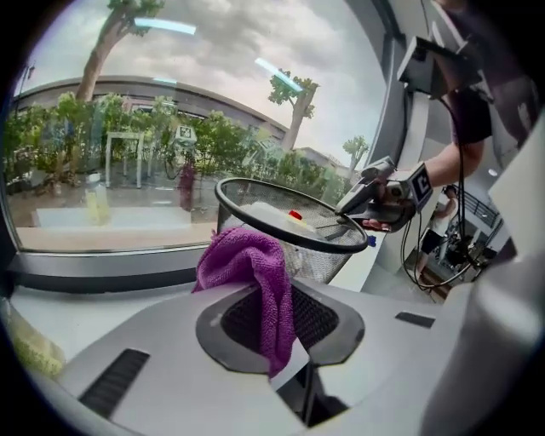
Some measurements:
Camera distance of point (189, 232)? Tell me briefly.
Point (189, 232) is at a depth of 31.4 centimeters.
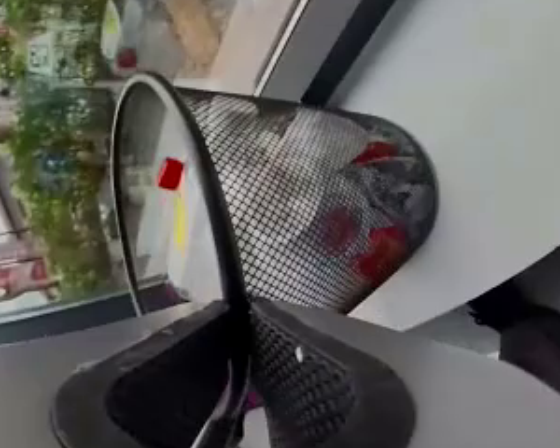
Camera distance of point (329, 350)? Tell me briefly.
Point (329, 350) is at a depth of 8.4 centimeters.
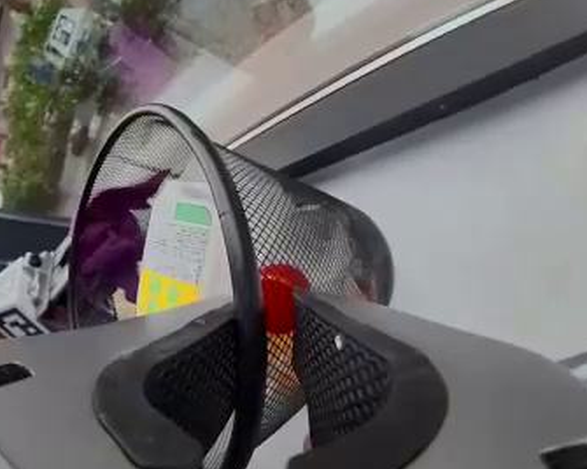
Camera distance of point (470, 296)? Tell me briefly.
Point (470, 296) is at a depth of 25.0 centimeters.
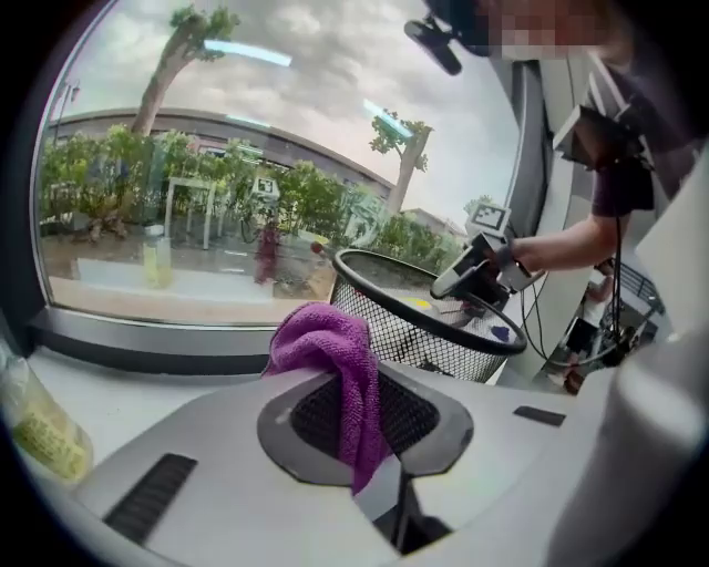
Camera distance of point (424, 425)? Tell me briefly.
Point (424, 425) is at a depth of 5.7 centimeters.
